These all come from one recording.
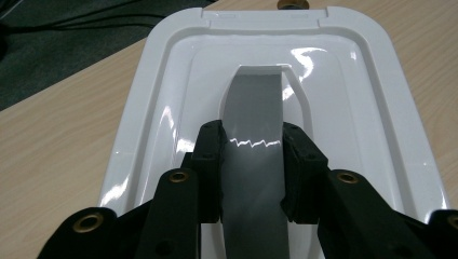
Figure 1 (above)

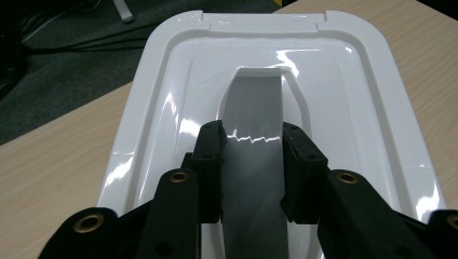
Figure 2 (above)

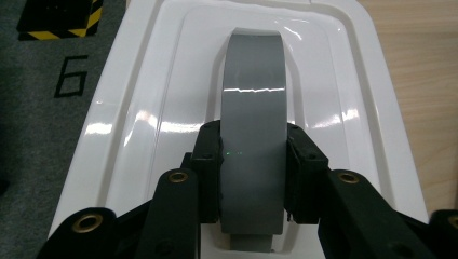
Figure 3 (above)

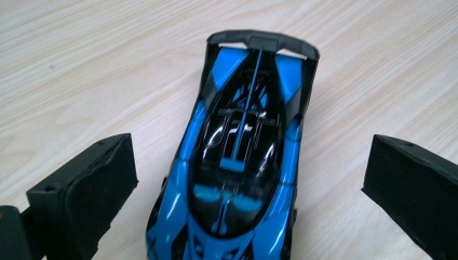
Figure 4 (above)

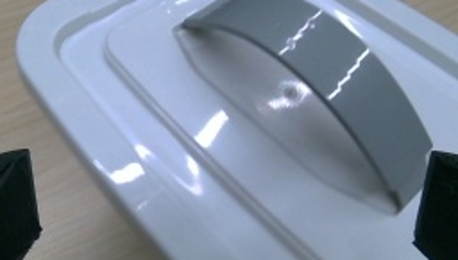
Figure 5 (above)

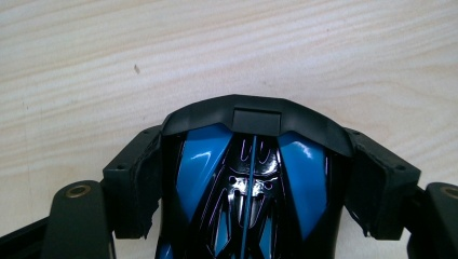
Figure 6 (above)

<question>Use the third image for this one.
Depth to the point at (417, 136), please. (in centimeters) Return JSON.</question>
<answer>{"result_cm": 19.3}</answer>
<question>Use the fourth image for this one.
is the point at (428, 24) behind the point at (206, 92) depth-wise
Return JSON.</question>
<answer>{"result": true}</answer>
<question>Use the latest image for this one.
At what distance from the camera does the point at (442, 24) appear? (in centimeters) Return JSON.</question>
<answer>{"result_cm": 12.6}</answer>
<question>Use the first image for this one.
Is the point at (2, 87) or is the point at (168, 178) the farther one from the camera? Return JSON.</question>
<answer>{"result": "point at (2, 87)"}</answer>
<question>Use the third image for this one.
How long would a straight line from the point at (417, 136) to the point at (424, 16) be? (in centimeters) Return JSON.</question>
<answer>{"result_cm": 15.0}</answer>
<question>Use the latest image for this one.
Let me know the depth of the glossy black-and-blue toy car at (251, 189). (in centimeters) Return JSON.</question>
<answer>{"result_cm": 7.6}</answer>
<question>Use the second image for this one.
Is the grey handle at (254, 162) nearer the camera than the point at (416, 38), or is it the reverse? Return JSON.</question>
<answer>{"result": "grey handle at (254, 162)"}</answer>
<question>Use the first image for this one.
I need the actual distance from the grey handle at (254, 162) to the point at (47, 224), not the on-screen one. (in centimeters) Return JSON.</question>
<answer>{"result_cm": 26.7}</answer>
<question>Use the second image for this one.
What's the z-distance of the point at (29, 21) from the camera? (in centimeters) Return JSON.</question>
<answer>{"result_cm": 155.0}</answer>
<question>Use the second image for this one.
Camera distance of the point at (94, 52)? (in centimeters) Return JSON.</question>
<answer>{"result_cm": 136.1}</answer>
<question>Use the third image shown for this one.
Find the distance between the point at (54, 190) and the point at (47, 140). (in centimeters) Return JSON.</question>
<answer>{"result_cm": 19.5}</answer>
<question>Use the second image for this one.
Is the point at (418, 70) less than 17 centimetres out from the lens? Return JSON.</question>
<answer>{"result": false}</answer>
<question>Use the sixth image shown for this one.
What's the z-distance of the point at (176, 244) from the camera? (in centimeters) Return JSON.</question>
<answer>{"result_cm": 7.4}</answer>
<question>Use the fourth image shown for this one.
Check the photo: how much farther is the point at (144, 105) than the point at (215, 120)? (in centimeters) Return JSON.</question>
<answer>{"result_cm": 4.1}</answer>
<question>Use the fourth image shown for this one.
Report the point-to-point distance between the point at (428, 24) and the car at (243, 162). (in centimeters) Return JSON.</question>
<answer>{"result_cm": 19.9}</answer>
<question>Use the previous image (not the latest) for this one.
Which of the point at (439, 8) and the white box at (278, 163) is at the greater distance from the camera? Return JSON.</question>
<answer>{"result": "point at (439, 8)"}</answer>
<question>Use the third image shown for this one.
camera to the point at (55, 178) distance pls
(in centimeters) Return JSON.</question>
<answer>{"result_cm": 79.6}</answer>
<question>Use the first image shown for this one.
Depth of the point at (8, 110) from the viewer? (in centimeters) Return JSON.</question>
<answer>{"result_cm": 31.0}</answer>
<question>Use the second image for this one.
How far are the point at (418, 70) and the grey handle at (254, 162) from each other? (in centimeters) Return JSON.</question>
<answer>{"result_cm": 40.4}</answer>
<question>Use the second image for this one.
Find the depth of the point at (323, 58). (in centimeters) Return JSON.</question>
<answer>{"result_cm": 18.5}</answer>
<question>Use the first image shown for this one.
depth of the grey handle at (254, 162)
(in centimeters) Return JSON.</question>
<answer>{"result_cm": 8.9}</answer>
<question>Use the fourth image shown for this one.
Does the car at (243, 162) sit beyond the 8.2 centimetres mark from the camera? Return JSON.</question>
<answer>{"result": true}</answer>
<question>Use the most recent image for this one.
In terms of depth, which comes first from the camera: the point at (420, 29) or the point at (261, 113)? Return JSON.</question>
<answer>{"result": "point at (261, 113)"}</answer>
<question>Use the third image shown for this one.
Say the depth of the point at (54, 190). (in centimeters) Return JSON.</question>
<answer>{"result_cm": 78.0}</answer>
